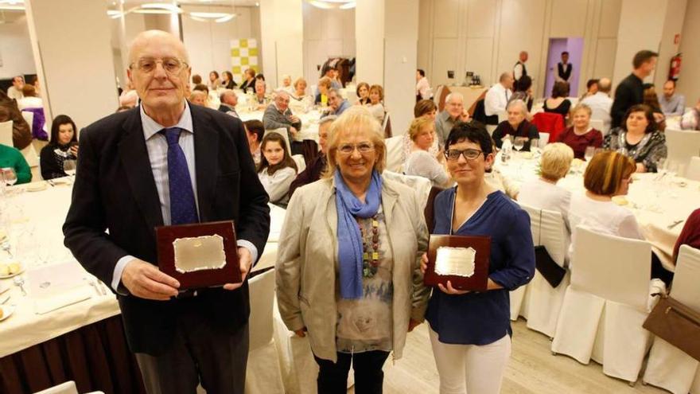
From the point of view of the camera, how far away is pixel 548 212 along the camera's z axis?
10.5 ft

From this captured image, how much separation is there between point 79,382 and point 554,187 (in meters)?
3.07

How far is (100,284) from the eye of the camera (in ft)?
7.70

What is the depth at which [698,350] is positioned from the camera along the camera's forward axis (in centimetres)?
262

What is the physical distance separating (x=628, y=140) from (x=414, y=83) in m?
6.09

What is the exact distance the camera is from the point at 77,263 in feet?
8.08

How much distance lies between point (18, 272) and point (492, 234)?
2.35 metres

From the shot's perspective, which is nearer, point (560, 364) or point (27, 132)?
point (560, 364)

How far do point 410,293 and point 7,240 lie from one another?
2.51m

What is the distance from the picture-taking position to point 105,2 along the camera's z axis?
6066 millimetres

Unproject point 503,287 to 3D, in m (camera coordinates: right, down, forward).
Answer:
(0.61, 0.36, 1.92)

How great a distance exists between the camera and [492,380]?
199 cm

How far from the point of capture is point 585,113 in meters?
5.19

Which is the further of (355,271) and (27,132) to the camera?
(27,132)

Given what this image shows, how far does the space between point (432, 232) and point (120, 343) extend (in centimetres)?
163

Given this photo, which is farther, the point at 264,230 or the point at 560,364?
the point at 560,364

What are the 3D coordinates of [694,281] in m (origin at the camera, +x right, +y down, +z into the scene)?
(1.87, 0.46, 2.63)

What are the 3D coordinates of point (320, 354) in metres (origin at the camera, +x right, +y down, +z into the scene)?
(-0.12, 0.65, 2.00)

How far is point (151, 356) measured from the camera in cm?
164

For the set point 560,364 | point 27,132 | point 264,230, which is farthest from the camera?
point 27,132

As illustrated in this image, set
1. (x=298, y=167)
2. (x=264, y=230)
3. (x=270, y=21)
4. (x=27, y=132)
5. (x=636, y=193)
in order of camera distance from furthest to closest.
(x=270, y=21)
(x=27, y=132)
(x=298, y=167)
(x=636, y=193)
(x=264, y=230)

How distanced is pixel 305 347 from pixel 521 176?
2.89 metres

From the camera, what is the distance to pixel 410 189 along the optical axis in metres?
2.01
